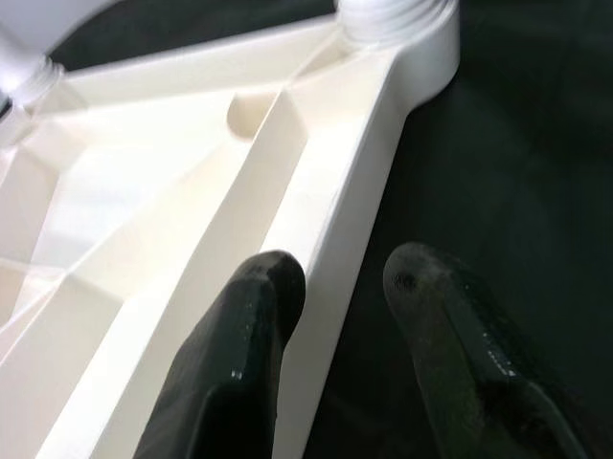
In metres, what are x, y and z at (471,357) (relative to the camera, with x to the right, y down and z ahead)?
(0.025, 0.020, 0.060)

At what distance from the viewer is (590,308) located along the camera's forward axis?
0.128 m

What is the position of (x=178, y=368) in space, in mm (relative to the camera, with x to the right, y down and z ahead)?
(-20, 22, 61)

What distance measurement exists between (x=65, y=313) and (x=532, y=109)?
0.759 feet

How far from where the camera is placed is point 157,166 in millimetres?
255

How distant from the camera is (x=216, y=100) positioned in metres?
0.221

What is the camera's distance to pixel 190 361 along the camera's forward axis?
6.0cm

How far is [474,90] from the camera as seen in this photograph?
201 mm

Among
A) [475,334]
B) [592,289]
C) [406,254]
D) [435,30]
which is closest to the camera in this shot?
[475,334]

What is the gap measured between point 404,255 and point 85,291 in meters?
0.158

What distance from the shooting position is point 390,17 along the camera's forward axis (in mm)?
174

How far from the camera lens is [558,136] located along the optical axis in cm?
16.9

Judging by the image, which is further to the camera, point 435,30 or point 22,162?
point 22,162

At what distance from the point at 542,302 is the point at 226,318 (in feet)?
0.383

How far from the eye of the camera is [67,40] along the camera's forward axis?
1.617 ft

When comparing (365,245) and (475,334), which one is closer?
(475,334)

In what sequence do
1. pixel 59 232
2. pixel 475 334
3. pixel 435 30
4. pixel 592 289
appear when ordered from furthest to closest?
pixel 59 232 > pixel 435 30 > pixel 592 289 > pixel 475 334

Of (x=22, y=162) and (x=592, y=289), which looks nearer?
(x=592, y=289)

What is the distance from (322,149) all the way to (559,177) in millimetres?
105

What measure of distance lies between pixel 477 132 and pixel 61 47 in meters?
0.518

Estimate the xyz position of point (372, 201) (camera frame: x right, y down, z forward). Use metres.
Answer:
(0.026, -0.011, 0.165)

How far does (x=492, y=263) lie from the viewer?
14.8 centimetres

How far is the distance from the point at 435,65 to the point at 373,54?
0.033m
